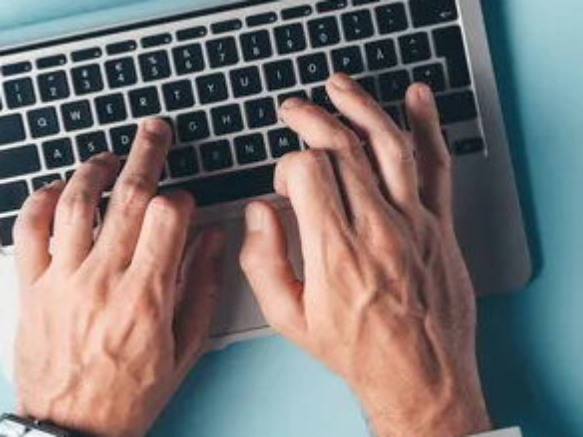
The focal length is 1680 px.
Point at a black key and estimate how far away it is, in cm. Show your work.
Location: (232, 186)
Edge pixels: (186, 190), (272, 178)
Apparent size = sqrt((272 - 186)^2 + (190 - 178)^2) = 87 px
True size ≈ 4.8 cm
Distance = focal length * true size / apparent size = 1680 * 4.8 / 87 = 92.7 cm
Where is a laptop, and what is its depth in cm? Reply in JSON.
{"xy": [232, 106], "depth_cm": 93.1}
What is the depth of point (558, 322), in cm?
96.9
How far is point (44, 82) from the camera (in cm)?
92.9
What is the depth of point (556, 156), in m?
0.97
